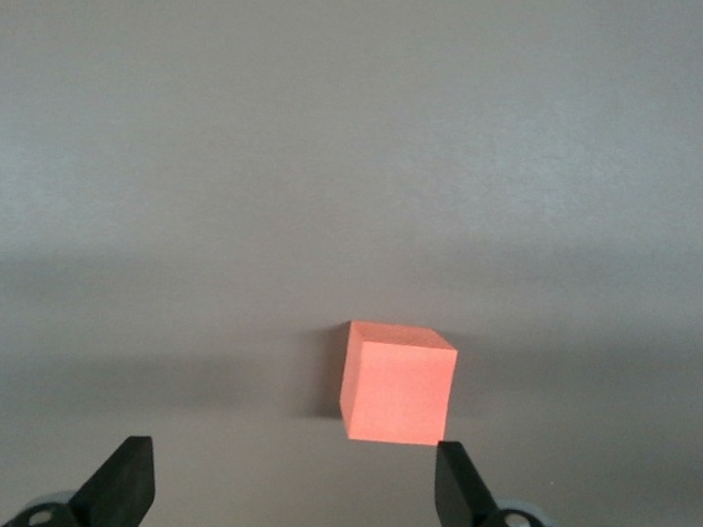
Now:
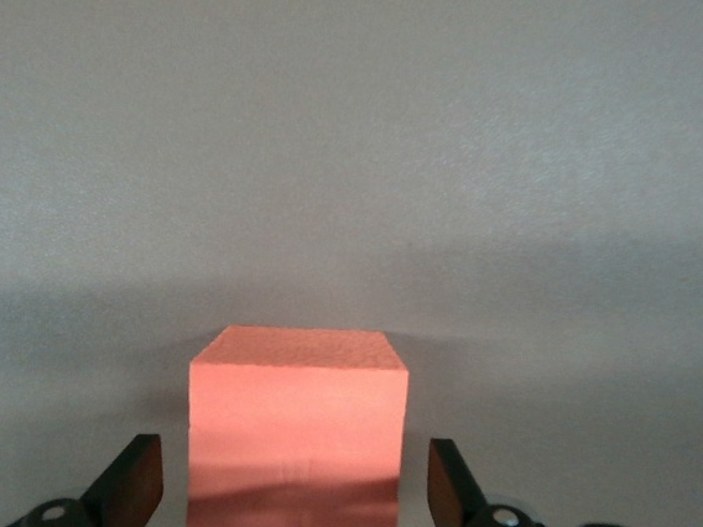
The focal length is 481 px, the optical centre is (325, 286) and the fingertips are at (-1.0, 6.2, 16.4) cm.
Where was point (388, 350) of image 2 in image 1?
[437, 337]
